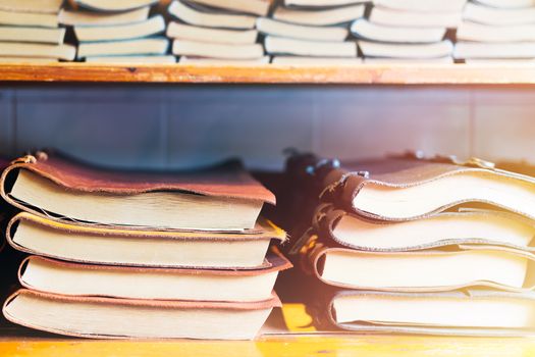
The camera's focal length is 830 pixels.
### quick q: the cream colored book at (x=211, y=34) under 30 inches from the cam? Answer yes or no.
Yes

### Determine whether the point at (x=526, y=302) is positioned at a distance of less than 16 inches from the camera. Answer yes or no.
No

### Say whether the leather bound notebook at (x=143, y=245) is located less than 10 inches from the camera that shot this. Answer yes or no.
No

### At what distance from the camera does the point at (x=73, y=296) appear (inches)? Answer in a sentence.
The z-distance from the camera to the point at (x=73, y=296) is 20.8 inches.

